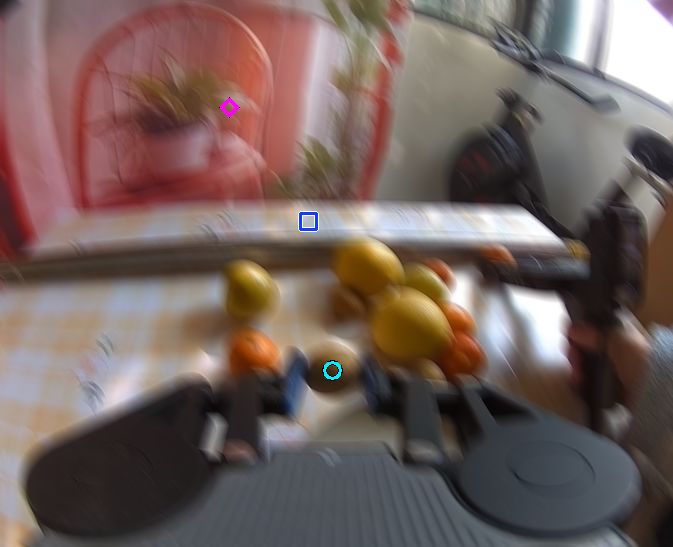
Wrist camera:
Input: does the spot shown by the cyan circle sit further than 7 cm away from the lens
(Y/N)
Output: Y
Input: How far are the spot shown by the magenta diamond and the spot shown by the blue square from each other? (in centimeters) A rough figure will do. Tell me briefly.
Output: That's roughly 35 cm.
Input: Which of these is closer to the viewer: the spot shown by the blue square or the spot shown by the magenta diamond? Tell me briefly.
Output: The spot shown by the blue square, by the look of it.
